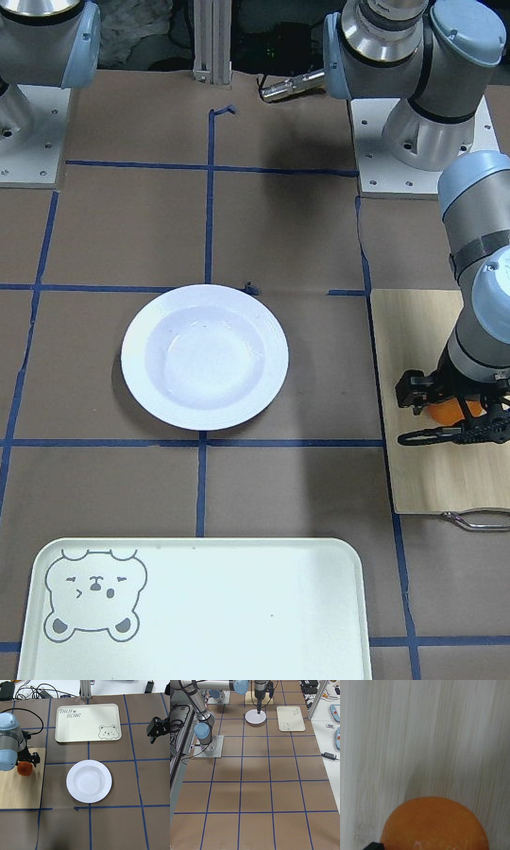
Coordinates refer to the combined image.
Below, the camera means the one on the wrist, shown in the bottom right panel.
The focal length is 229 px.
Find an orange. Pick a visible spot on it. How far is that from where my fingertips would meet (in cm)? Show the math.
Where the fingertips would meet: at (445, 835), depth ≈ 16.0 cm
Orange: at (437, 837), depth ≈ 11.9 cm
Ahead = object depth − fingertip depth = 11.9 − 16.0 = -4.1 cm
Right of the fingertips ≈ -0.8 cm
Down from the fingertips ≈ -1.4 cm
Distance = √(ahead² + right² + down²) = √((-4.1)² + (-0.8)² + (-1.4)²) = 4.4 cm
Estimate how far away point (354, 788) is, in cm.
18.2
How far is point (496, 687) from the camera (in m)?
0.150
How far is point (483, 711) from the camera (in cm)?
15.4
